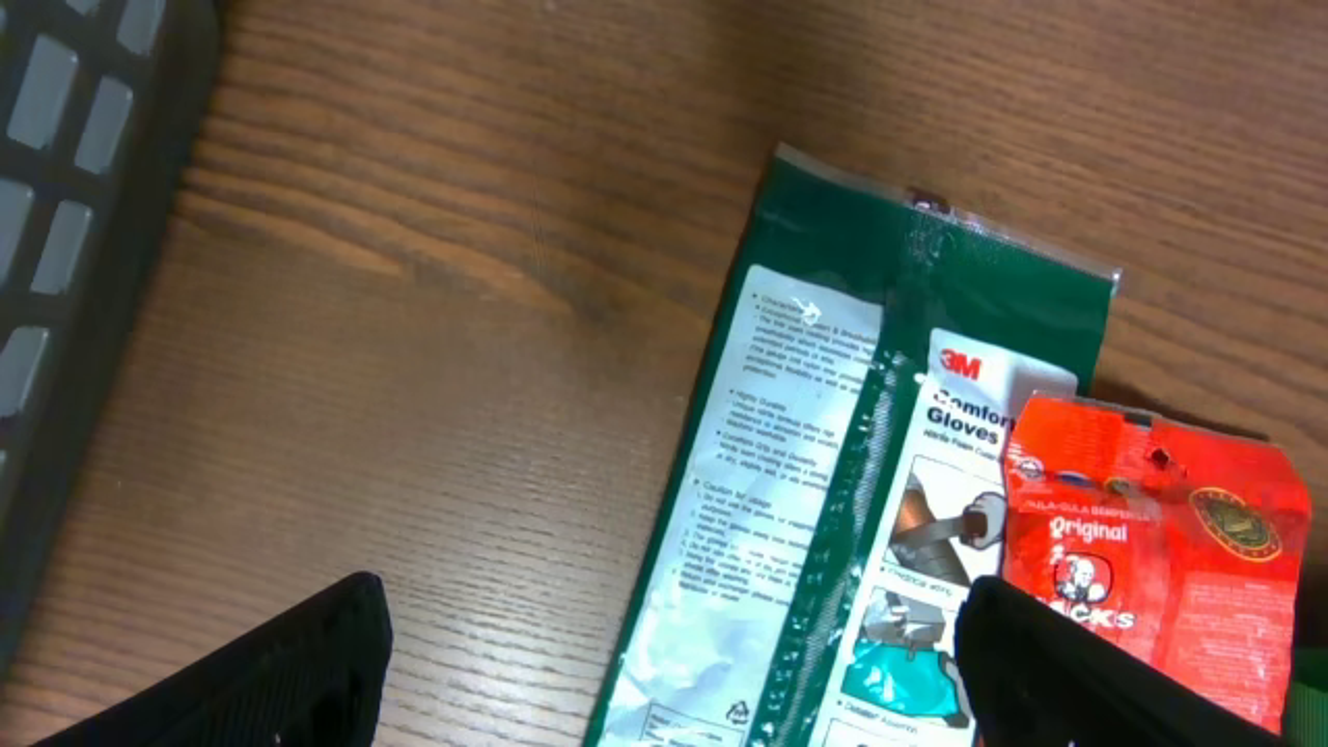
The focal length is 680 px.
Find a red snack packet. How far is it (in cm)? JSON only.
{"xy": [1158, 505], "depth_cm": 22.7}
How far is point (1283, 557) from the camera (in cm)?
22.2
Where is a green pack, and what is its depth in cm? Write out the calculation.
Pixel: (901, 320)
Opposite edges: (681, 444), (998, 548)
Size in the image = √((998 − 681)² + (548 − 444)²) = 334 px
Actual size ≈ 11.6 cm
Distance = focal length × actual size ÷ size in the image = 680 × 11.6 ÷ 334 = 23.6 cm
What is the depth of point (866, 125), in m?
0.256
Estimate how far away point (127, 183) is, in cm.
20.9
